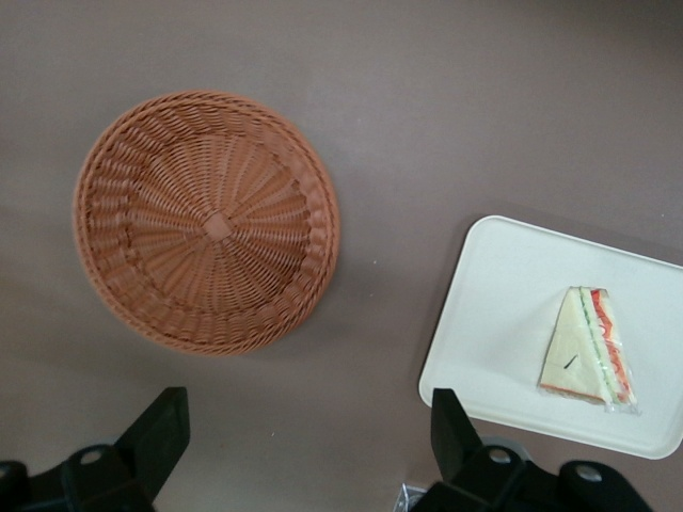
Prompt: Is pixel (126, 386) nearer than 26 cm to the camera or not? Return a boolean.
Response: False

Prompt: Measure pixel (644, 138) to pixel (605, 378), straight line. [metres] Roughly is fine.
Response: About 0.29 m apart.

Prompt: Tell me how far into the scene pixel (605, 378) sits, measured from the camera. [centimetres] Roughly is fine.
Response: 46 cm from the camera.

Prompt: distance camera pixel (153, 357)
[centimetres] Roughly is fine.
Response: Roughly 54 cm.

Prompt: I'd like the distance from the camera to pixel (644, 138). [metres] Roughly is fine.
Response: That's 0.50 m.

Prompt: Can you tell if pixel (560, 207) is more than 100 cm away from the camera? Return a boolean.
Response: False

